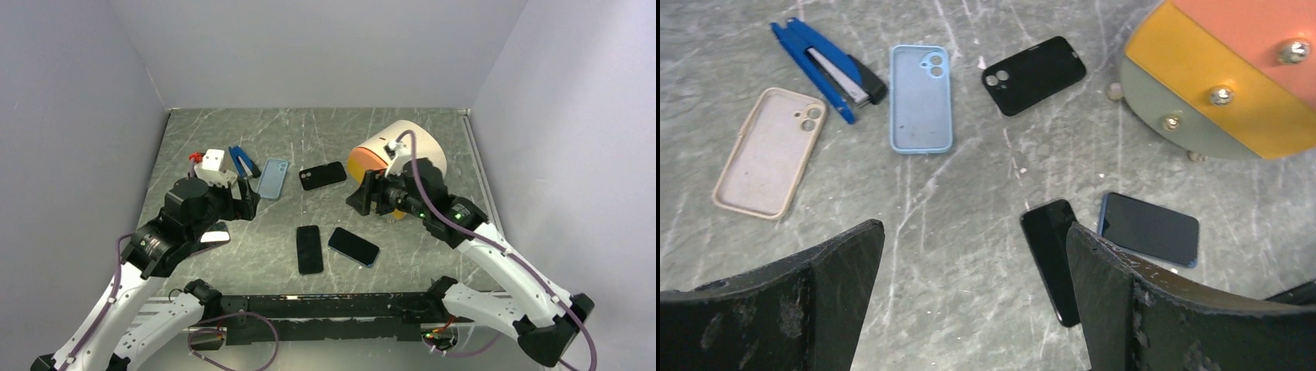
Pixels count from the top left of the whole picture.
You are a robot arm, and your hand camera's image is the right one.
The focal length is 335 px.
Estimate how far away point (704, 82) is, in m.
0.393
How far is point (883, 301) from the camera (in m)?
0.370
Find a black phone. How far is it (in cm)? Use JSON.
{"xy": [1053, 259], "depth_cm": 41.1}
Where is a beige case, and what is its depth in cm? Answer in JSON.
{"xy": [768, 150], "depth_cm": 38.4}
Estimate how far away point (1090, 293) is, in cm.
11.3
